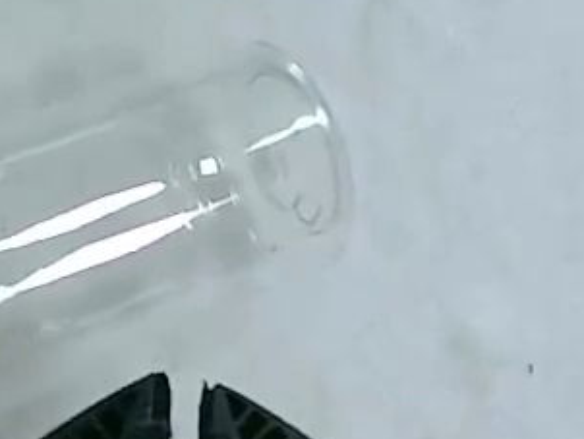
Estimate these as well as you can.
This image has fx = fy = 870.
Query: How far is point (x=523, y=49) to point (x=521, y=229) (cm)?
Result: 5.0 centimeters
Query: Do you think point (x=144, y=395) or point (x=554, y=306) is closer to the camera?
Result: point (x=144, y=395)
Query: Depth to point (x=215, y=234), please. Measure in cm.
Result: 18.2 centimeters
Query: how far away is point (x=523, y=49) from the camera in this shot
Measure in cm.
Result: 23.2 centimeters
